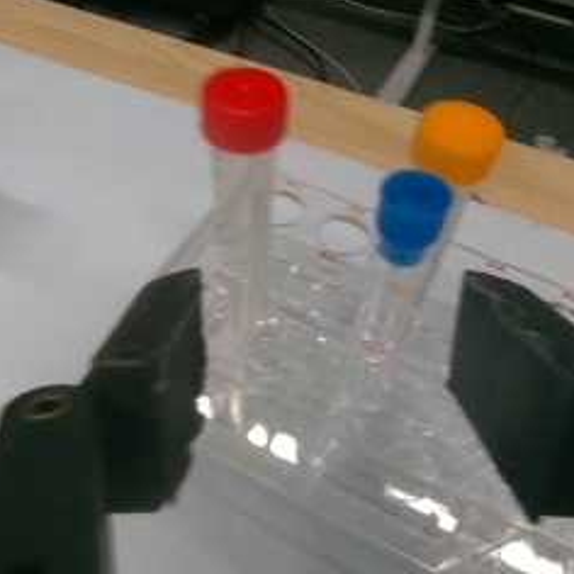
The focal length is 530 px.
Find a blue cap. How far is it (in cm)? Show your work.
Pixel: (414, 203)
Endpoints: (389, 260), (426, 172)
Size in the image = √((426 − 389)² + (260 − 172)²) = 95 px
True size ≈ 2.2 cm
Distance = focal length × true size / size in the image = 530 × 2.2 / 95 = 12.3 cm
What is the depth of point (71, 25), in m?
0.416
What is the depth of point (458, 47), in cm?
163.5
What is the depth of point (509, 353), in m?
0.080
